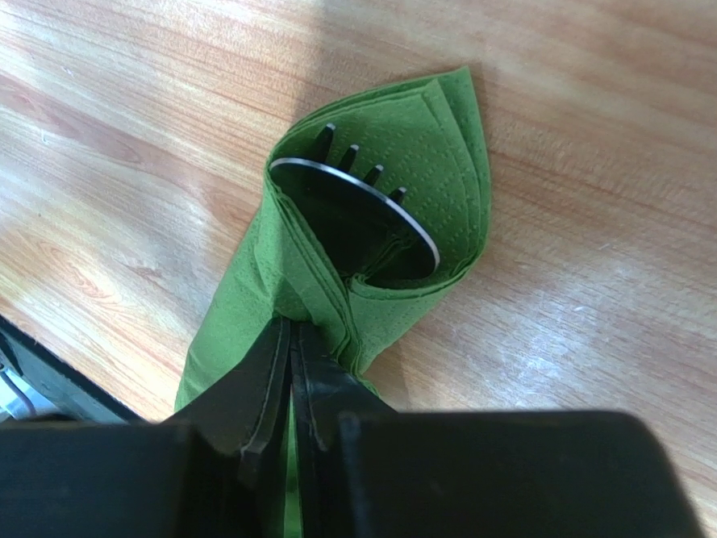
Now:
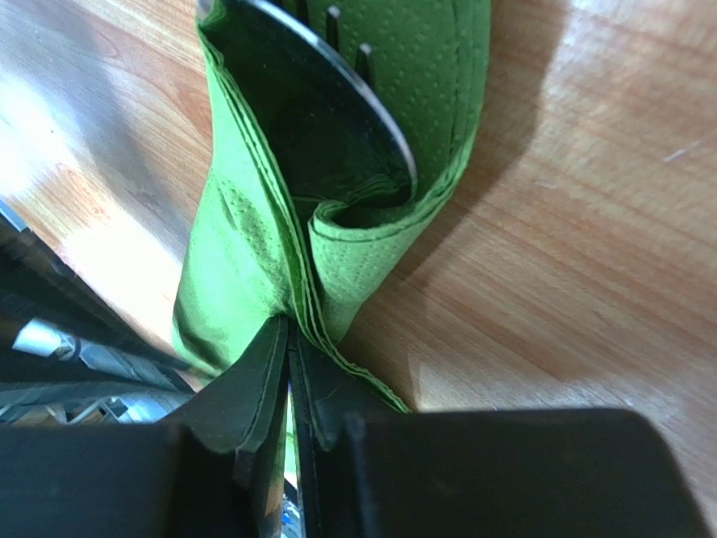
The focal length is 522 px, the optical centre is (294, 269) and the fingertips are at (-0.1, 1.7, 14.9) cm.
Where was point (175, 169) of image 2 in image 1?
[187, 249]
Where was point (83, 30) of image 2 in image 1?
[102, 139]
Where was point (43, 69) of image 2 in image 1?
[42, 165]
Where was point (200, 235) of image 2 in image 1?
[224, 299]
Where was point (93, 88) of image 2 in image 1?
[102, 183]
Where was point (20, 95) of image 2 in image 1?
[4, 183]
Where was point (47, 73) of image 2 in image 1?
[45, 168]
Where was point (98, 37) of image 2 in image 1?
[119, 146]
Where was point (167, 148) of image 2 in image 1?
[181, 232]
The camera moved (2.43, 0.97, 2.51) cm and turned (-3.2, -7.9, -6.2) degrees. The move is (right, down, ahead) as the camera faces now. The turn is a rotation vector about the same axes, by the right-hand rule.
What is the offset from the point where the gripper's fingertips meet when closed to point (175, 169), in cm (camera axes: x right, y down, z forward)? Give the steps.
In image 1: (187, 249)
Lens distortion: small
Corrected for the turn = (187, 249) rotated by (3.2, 7.9, 6.2) degrees = (264, 213)
Disparity in x = 264 - 175 = 89 px
Pixels from centre = 264 - 294 = -30 px
Depth = (focal length * move right - pixels from centre * move ahead) / disparity = (522 * 2.43 - (-30) * 2.51) / 89 = (1268.46 - (-75.3)) / 89 = 1343.76 / 89 = 15.1 cm
Right of the camera = (x - centre x) * depth / focal length = (175 - 294) * 15.1 / 522 = -3.4 cm
Down from the camera = (y - centre y) * depth / focal length = (169 - 269) * 15.1 / 522 = -2.9 cm
From the fingertips = (right, down, depth) - fingertips = (-3.4, -2.9, 15.1) - (-0.1, 1.7, 14.9) = (-3.3, -4.6, 0.2) cm
Would closing now pinch that exact spot? no
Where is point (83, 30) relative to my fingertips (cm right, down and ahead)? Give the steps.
In image 1: (102, 139)
Lens distortion: small
Corrected for the turn = (102, 139) rotated by (3.2, 7.9, 6.2) degrees = (194, 97)
Disparity in x = 194 - 83 = 111 px
Pixels from centre = 194 - 294 = -100 px
Depth = (focal length * move right - pixels from centre * move ahead) / disparity = (522 * 2.43 - (-100) * 2.51) / 111 = (1268.46 - (-251)) / 111 = 1519.46 / 111 = 13.7 cm
Right of the camera = (x - centre x) * depth / focal length = (83 - 294) * 13.7 / 522 = -5.5 cm
Down from the camera = (y - centre y) * depth / focal length = (30 - 269) * 13.7 / 522 = -6.3 cm
From the fingertips = (right, down, depth) - fingertips = (-5.5, -6.3, 13.7) - (-0.1, 1.7, 14.9) = (-5.4, -8.0, -1.2) cm
Would closing now pinch that exact spot? no
